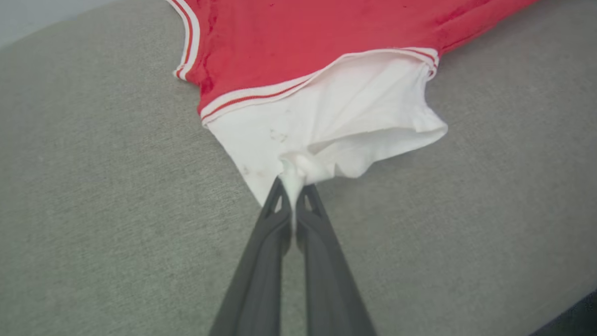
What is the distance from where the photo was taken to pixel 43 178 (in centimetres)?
19.0

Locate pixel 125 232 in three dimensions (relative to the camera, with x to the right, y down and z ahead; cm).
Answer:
(-11.7, 4.4, 16.8)

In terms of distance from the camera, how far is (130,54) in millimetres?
245

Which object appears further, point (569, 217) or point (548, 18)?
point (548, 18)

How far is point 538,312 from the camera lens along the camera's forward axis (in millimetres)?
147

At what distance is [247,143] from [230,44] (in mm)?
116

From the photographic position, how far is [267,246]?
70 mm

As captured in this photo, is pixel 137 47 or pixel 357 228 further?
pixel 137 47

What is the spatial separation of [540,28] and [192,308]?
1.211 ft

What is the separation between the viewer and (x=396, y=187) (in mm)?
169

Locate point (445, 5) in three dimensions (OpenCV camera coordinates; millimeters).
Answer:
(141, -156, 226)

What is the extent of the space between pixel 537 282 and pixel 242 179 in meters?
0.207

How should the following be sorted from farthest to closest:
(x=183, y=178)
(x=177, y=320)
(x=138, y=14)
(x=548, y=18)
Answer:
(x=138, y=14), (x=548, y=18), (x=183, y=178), (x=177, y=320)

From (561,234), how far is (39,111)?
1.449 ft

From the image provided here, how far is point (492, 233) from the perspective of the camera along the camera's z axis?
0.524 ft

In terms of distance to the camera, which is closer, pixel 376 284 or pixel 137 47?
pixel 376 284

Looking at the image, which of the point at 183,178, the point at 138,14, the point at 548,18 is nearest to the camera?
the point at 183,178

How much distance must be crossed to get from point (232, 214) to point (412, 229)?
0.119 metres

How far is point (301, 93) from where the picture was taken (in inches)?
7.19

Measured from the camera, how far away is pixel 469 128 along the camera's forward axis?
0.182m

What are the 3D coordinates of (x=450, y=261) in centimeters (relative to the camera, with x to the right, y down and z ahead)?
(9.7, 5.9, 15.5)

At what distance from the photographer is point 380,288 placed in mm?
151

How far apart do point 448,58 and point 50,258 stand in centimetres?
33.9
